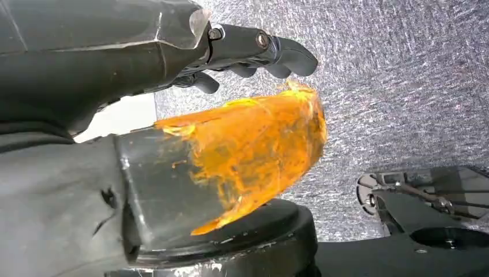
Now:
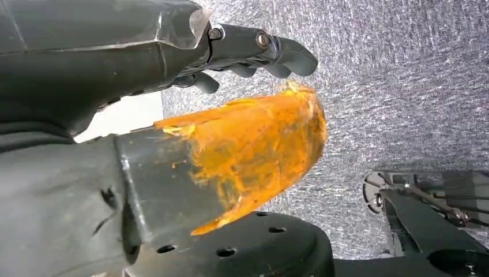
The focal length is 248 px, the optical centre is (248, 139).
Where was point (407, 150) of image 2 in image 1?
[395, 150]
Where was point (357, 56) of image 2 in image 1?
[341, 64]
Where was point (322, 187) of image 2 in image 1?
[317, 193]
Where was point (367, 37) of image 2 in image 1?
[350, 46]
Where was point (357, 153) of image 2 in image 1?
[348, 157]
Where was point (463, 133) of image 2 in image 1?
[446, 130]
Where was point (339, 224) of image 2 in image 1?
[337, 229]
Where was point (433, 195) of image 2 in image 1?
[423, 192]
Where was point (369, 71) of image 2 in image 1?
[354, 78]
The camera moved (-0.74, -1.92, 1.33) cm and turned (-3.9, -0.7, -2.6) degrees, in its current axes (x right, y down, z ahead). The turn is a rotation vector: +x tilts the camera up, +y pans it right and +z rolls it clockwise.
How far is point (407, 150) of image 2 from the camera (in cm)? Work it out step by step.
Same point in image 1: (395, 150)
Lens distortion: small
Corrected for the turn = (395, 150) rotated by (3.9, 0.7, 2.6) degrees = (399, 140)
Parallax in y = 140 - 150 = -10 px
Pixels from centre = 140 - 139 = 1 px
Depth = (focal length * move down - pixels from centre * move ahead) / parallax = (248 * (-1.92) - 1 * 1.33) / (-10) = (-476.16 - 1.33) / (-10) = -477.49 / (-10) = 47.7 cm
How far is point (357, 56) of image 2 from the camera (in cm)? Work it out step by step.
Same point in image 1: (341, 64)
Lens distortion: small
Corrected for the turn = (341, 64) rotated by (3.9, 0.7, 2.6) degrees = (350, 49)
Parallax in x = 350 - 357 = -7 px, too small to triangulate
Depth by eye: about 53.0 cm
